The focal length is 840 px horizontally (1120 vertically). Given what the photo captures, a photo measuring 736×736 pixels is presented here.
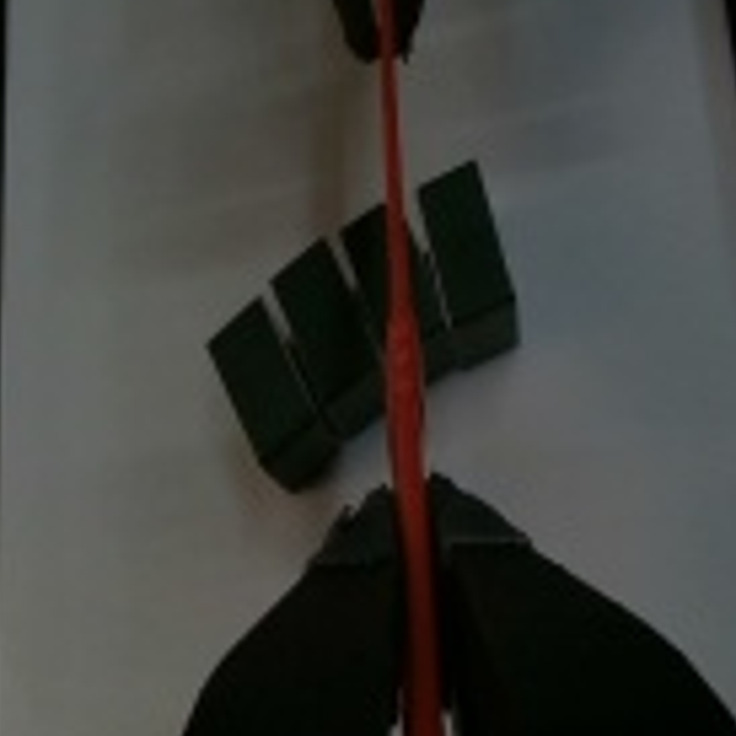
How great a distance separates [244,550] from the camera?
288 mm

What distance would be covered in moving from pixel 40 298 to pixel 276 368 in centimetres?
11.9

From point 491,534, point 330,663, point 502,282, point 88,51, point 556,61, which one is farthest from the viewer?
point 88,51

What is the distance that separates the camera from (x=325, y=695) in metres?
0.081

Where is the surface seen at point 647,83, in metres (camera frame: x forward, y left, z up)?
(0.296, -0.097, 0.074)

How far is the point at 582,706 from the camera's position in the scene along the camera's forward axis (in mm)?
77

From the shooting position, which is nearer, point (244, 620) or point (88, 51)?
point (244, 620)

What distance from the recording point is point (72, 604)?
0.297 meters

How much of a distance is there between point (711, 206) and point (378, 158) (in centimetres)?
11.6

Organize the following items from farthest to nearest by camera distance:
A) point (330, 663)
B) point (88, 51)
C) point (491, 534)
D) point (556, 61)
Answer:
point (88, 51), point (556, 61), point (491, 534), point (330, 663)

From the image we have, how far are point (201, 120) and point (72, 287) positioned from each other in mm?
69

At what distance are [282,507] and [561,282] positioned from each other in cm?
11.1

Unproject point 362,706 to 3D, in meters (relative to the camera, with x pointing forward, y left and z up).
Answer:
(0.079, 0.001, -0.024)

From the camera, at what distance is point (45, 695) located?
0.956 ft

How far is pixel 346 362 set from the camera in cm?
25.9

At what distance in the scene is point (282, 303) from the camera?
0.876 ft

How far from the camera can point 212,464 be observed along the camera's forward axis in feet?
0.978

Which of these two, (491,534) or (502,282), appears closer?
(491,534)

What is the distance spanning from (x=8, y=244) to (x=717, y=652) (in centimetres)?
28.3

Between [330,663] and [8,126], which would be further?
[8,126]

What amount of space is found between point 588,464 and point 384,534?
6.70 inches

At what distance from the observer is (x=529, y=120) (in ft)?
0.991

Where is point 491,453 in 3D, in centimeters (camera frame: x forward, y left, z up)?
(27.8, -4.1, -2.1)
